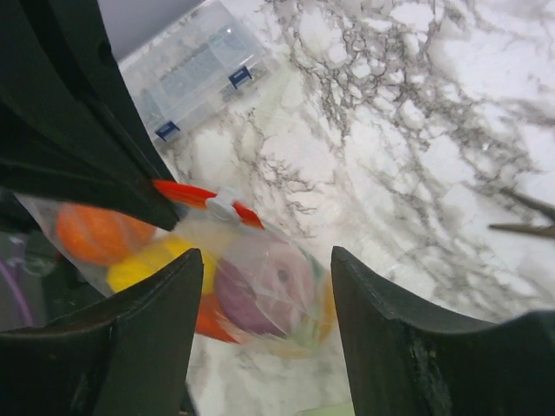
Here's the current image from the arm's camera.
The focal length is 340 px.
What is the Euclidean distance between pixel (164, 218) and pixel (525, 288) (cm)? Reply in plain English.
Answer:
It comes to 31.3 centimetres.
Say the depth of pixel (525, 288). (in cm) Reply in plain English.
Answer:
About 29.9 centimetres.
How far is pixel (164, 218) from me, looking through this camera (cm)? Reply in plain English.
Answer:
Close to 16.0 centimetres.
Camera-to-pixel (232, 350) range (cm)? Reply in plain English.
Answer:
It's 36.0 centimetres away.
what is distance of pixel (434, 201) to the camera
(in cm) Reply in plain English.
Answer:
It's about 34.6 centimetres away.
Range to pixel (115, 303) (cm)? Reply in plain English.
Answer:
Approximately 8.7 centimetres.
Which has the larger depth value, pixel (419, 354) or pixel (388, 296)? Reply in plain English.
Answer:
Probably pixel (388, 296).
